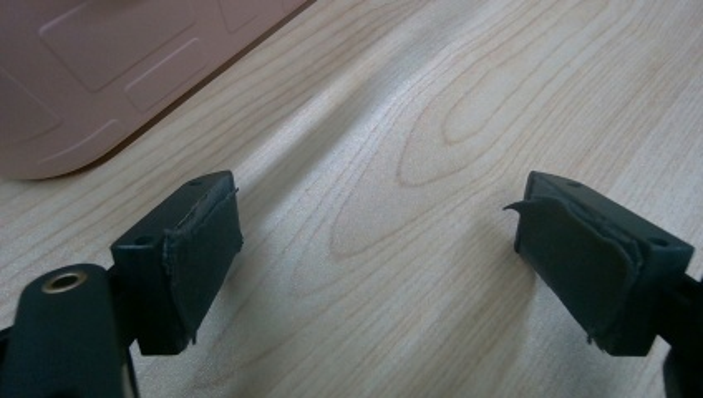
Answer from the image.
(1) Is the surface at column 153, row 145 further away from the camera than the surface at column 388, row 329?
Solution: yes
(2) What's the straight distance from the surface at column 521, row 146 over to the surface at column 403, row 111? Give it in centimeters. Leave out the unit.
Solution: 4.0
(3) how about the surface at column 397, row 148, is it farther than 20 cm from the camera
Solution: no
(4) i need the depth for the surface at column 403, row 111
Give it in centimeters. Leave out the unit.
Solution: 12.3
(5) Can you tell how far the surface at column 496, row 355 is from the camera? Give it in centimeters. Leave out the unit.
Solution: 9.2
